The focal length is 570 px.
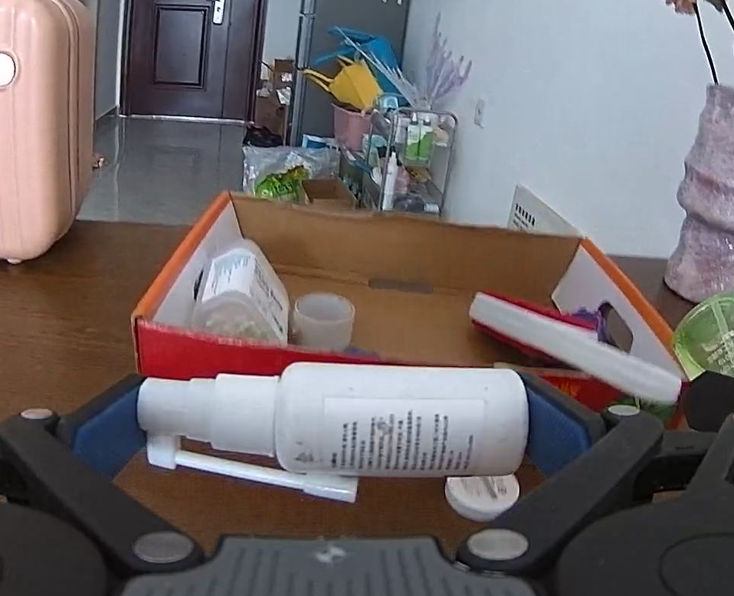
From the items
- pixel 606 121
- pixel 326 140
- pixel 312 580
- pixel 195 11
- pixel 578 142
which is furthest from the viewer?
pixel 195 11

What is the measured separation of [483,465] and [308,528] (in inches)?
6.58

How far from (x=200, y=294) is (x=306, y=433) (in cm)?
24.7

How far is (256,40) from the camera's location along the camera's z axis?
13.719 feet

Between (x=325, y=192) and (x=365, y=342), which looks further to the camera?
(x=325, y=192)

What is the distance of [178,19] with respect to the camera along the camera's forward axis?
3.986 metres

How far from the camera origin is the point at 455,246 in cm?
49.9

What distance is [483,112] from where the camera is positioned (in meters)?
1.800

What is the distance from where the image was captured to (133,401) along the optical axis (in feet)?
0.413

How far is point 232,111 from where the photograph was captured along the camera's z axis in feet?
14.507

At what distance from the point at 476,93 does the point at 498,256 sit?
153.3 cm

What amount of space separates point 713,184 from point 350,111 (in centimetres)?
223.2

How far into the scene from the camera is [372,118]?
89.01 inches

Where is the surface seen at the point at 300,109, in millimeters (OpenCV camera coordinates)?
(-352, -1006, 2948)

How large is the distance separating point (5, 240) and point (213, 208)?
0.189 metres

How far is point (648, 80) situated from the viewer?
98.0cm

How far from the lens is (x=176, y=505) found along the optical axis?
0.857ft

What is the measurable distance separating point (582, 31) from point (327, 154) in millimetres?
1674

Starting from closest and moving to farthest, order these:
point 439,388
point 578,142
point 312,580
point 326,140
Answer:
point 312,580 < point 439,388 < point 578,142 < point 326,140

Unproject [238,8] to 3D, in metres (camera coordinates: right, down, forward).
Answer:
(-1.001, -2.270, 4.033)

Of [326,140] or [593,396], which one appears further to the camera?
[326,140]

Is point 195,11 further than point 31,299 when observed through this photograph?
Yes

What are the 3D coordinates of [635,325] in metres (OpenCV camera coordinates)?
(0.196, 0.023, 0.386)
